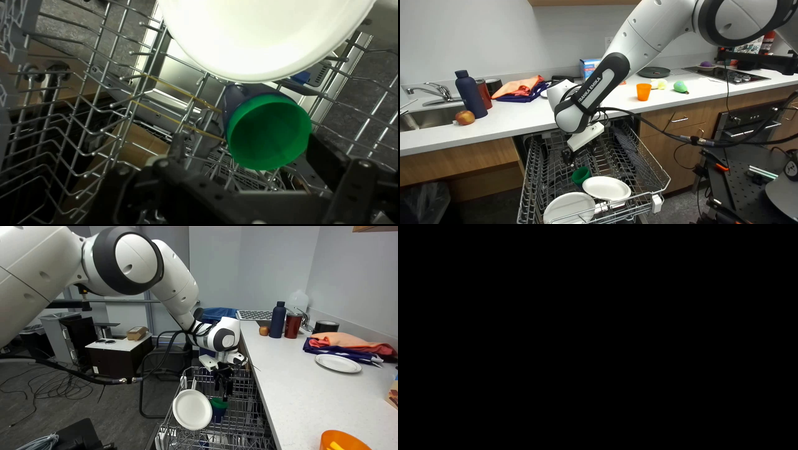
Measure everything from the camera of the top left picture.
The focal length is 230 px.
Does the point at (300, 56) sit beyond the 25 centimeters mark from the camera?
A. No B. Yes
A. No
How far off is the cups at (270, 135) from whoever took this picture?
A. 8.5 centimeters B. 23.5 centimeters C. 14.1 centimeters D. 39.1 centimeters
B. 23.5 centimeters
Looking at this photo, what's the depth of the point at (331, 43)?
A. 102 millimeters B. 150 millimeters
B. 150 millimeters
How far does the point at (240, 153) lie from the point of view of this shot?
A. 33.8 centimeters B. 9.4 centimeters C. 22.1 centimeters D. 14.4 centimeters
C. 22.1 centimeters
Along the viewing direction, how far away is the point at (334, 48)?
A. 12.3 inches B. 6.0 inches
B. 6.0 inches
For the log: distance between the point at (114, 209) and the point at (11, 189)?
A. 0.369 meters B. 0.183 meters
A. 0.369 meters
